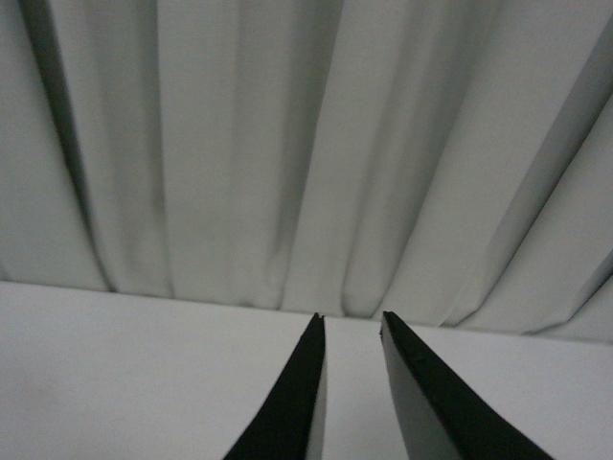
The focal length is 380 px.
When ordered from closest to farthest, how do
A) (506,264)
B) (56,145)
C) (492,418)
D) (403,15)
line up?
1. (492,418)
2. (403,15)
3. (56,145)
4. (506,264)

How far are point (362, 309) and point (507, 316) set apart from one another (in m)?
0.20

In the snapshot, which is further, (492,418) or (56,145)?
(56,145)

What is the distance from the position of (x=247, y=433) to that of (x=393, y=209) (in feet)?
1.23

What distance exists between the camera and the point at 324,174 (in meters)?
0.36

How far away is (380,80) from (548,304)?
1.214 feet

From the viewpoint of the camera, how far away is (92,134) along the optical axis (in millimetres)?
346

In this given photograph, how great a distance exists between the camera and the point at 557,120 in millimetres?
347

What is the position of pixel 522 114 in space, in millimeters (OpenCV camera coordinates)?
(182, -101, 319)

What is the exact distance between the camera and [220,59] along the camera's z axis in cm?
29.9

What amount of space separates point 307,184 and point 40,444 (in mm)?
354

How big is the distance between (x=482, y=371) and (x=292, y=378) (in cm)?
50.7

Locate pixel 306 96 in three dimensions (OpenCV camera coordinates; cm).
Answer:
(-0.1, -12.3, 33.8)

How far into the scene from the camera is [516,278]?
45.4 centimetres

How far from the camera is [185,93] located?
0.32 m

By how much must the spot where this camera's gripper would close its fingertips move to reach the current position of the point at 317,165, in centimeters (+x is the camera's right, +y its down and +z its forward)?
(0.2, -8.7, 25.6)

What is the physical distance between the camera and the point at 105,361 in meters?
0.43

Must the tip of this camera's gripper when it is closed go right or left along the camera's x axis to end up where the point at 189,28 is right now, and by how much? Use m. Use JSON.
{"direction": "left", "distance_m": 0.097}

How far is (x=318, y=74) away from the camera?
32.9 cm

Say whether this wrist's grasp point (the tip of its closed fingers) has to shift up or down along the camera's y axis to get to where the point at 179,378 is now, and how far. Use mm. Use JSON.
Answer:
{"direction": "down", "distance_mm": 141}

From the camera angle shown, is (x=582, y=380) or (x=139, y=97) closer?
(x=139, y=97)

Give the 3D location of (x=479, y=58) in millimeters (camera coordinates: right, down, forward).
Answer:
(141, -144, 309)

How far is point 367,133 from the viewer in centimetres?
33.6

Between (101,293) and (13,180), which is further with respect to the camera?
(101,293)

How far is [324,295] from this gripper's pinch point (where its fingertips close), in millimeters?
398

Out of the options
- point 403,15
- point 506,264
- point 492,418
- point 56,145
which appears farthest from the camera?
point 506,264

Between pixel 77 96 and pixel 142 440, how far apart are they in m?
0.33
